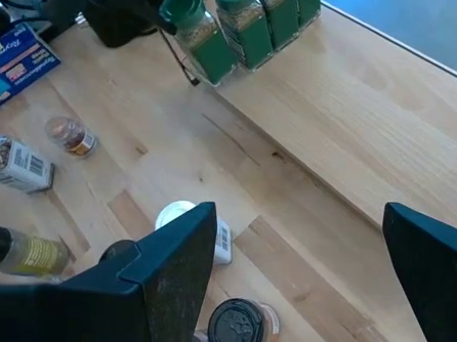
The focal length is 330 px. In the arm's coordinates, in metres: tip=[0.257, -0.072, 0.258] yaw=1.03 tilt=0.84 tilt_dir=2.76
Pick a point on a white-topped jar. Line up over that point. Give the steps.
White-topped jar: pixel (6, 163)
Going straight down, the gripper lands at: (325, 294)
Offset right in the image ≈ -0.367 m
Offset up in the image ≈ 0.140 m
Image right, in the arm's axes = (cos(yaw), sin(yaw)) = (cos(1.03), sin(1.03)) = (0.515, 0.857)
Image up, in the arm's axes = (-sin(yaw), cos(yaw)) = (-0.857, 0.515)
Move = offset right × image right + offset up × image up = -0.367 × (0.515, 0.857) + 0.140 × (-0.857, 0.515) = (-0.309, -0.242) m
New position = tip + move = (0.257, -0.072) + (-0.309, -0.242) = (-0.052, -0.314) m
Length of the move = √((-0.309)² + (-0.242)²) = 0.392 m
Lined up to begin with (within 0.02 m)? 0.392 ≥ 0.02, so no
